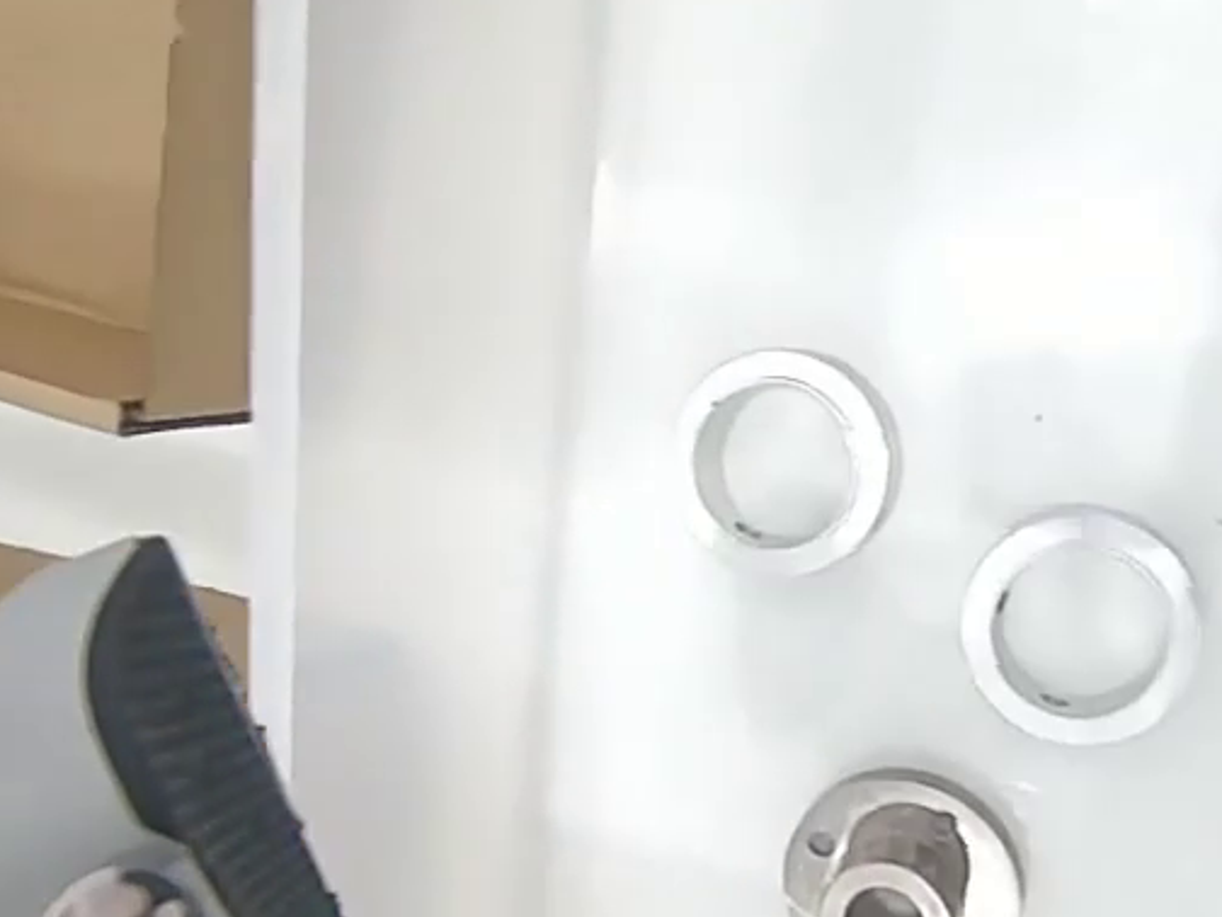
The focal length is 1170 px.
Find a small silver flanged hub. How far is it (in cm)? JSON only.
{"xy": [900, 876], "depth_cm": 25.0}
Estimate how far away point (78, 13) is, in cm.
29.5
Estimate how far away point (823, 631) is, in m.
0.27
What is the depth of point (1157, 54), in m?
0.23
